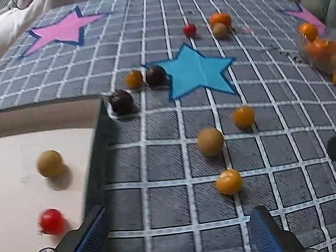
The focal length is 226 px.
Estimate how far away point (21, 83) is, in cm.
28.8
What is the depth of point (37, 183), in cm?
19.0
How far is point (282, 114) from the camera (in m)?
0.245
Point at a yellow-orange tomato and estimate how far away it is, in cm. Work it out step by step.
Location: (227, 180)
Edge pixels: (220, 193), (239, 173)
Apparent size = √((239 - 220)² + (193 - 173)²) = 28 px
Real size ≈ 2.3 cm
Distance from the camera = focal length × real size / apparent size = 226 × 2.3 / 28 = 18.6 cm
